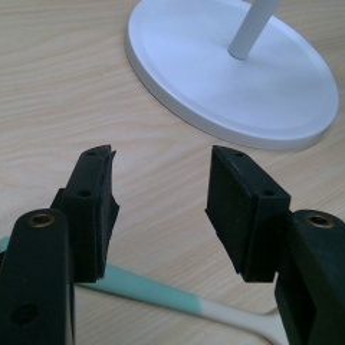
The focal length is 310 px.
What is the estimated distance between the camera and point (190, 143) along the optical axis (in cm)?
23.4

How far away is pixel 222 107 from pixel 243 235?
0.594 ft

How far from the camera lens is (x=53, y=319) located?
4.7cm

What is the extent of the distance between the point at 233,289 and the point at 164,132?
0.377 feet

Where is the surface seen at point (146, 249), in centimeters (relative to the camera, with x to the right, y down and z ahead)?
(-1.5, 4.4, 17.7)

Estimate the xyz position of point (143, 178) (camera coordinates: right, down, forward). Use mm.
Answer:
(-20, 4, 203)

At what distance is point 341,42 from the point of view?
409mm

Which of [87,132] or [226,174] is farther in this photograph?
[87,132]

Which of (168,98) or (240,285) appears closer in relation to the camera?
(240,285)

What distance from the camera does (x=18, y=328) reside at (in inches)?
1.79

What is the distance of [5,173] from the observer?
0.568ft

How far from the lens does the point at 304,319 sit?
0.070m

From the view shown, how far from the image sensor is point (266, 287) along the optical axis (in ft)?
0.621

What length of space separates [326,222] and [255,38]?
0.806 feet

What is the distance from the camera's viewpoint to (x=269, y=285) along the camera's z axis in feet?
0.628

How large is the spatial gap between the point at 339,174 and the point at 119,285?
0.205 metres

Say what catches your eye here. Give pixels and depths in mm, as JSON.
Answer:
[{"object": "handle", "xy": [153, 292], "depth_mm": 161}]

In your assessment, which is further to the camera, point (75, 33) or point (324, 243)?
point (75, 33)
